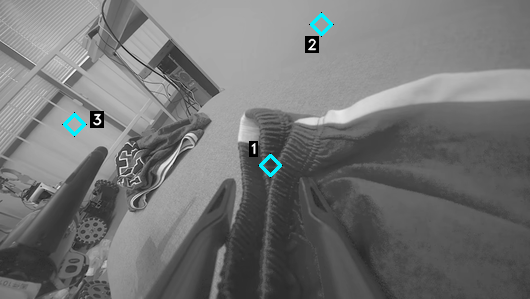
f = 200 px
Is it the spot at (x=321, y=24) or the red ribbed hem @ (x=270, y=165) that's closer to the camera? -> the red ribbed hem @ (x=270, y=165)
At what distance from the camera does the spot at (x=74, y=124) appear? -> 2160 mm
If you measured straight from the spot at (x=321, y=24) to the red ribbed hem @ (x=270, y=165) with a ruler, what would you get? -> 547 mm
